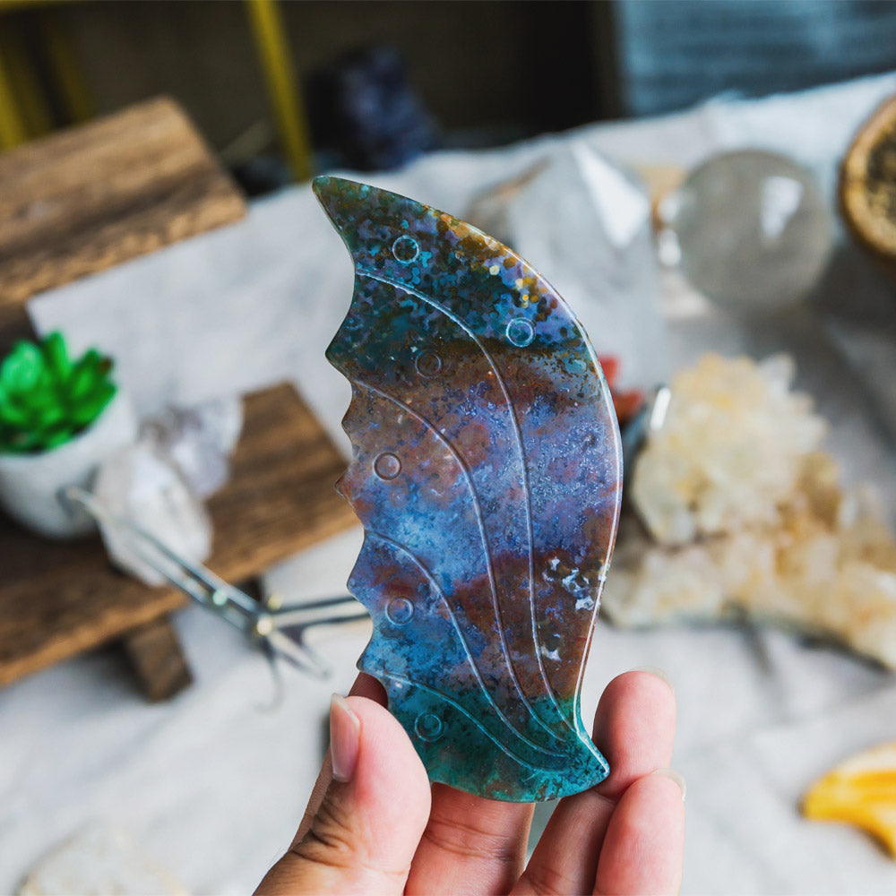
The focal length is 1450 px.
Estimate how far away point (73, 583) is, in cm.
39.0
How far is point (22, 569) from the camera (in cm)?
39.8
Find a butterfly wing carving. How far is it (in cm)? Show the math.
Pixel: (475, 495)
Endpoints: (430, 209), (520, 800)
Size in pixels = sqrt((520 - 430)**2 + (800 - 209)**2) = 598 px
Physical size ~ 11.1 cm
Depth = focal length * physical size / size in pixels = 1450 * 11.1 / 598 = 26.9 cm
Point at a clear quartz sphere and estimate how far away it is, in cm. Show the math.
Pixel: (747, 230)
Endpoints: (659, 214), (831, 243)
Size in pixels = sqrt((831 - 659)**2 + (243 - 214)**2) = 174 px
Physical size ~ 5.6 cm
Depth = focal length * physical size / size in pixels = 1450 * 5.6 / 174 = 46.7 cm
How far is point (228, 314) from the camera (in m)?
0.530
